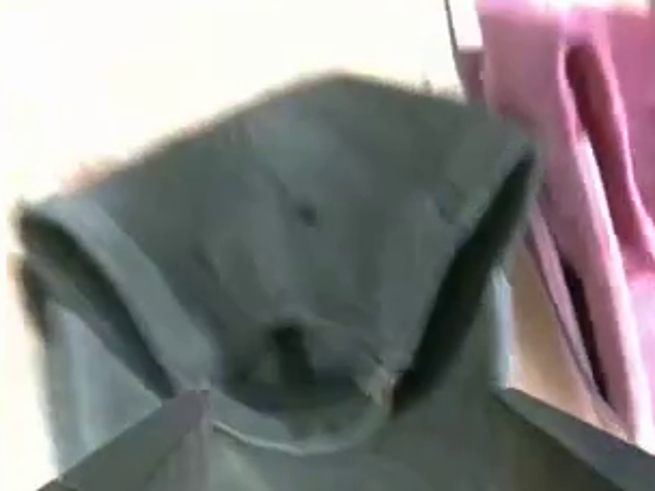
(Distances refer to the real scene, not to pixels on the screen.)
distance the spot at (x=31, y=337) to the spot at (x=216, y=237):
11.9cm.
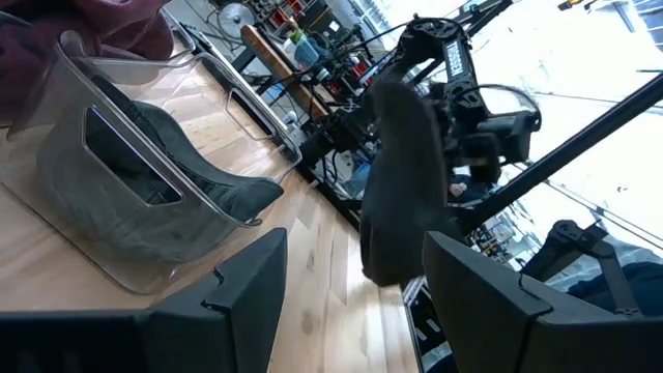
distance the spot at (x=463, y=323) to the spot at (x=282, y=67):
219.1cm.
